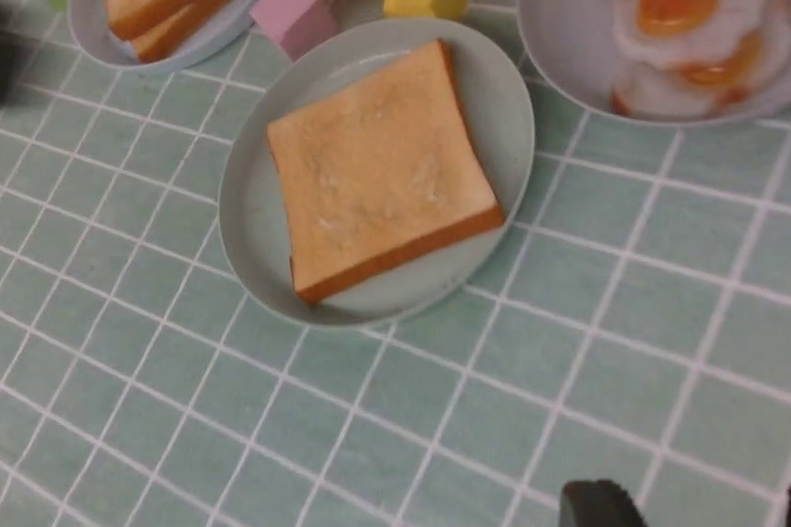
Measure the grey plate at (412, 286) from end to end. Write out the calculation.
True span: about 18.8 cm
Edge pixels: (255, 297), (501, 50)
Span in pixels = sqrt((501 - 255)^2 + (297 - 50)^2) = 349 px
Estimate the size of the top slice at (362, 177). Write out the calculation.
True span: about 10.8 cm
Edge pixels: (287, 209), (467, 133)
Span in pixels = sqrt((467 - 287)^2 + (209 - 133)^2) = 195 px
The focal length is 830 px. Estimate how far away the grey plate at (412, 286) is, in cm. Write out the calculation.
Depth = focal length * true span / span in pixels = 830 * 18.8 / 349 = 44.7 cm
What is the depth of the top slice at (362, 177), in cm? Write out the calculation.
Depth = focal length * true span / span in pixels = 830 * 10.8 / 195 = 46.0 cm
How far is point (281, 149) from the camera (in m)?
0.48
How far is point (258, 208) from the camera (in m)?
0.49
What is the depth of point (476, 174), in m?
0.41
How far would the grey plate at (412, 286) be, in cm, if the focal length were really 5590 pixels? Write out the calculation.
Depth = focal length * true span / span in pixels = 5590 * 18.8 / 349 = 301.1 cm
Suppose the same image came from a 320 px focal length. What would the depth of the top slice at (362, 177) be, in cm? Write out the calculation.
Depth = focal length * true span / span in pixels = 320 * 10.8 / 195 = 17.7 cm
